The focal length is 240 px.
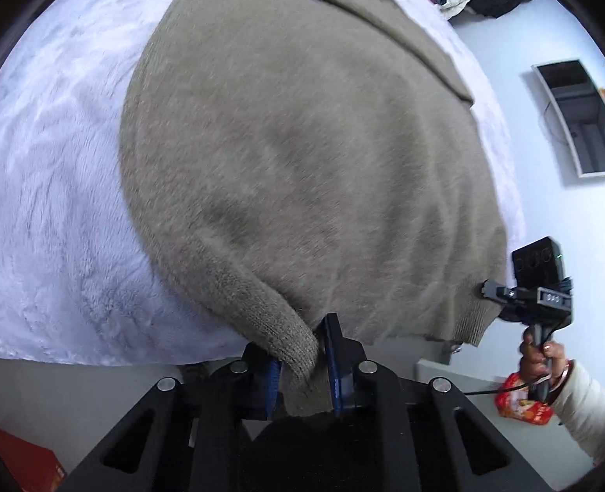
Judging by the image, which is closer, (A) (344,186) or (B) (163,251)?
(B) (163,251)

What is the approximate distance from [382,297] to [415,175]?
86 mm

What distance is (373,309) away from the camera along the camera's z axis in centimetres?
14.9

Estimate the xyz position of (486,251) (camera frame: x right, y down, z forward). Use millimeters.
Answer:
(211, 3, 218)

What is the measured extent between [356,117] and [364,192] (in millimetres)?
48

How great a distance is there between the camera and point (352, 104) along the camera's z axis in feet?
0.422

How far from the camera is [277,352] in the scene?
8.3cm

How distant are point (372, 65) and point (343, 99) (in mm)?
64

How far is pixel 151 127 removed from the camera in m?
0.076

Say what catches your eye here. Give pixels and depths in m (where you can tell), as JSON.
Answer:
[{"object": "taupe knitted sweater", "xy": [302, 156], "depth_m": 0.111}, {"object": "wall niche", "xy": [576, 117]}, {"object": "fluffy white blanket", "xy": [56, 210]}]

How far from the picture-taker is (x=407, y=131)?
0.149 m

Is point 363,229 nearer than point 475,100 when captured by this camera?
Yes

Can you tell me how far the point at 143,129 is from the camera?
0.074 m

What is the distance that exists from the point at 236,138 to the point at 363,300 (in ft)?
0.376

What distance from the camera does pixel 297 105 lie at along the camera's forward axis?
0.355 feet

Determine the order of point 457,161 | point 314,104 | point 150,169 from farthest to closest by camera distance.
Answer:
point 457,161 > point 314,104 > point 150,169

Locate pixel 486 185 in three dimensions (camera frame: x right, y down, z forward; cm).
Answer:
(23.3, -8.0, 23.5)

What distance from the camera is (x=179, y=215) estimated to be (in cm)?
8.5
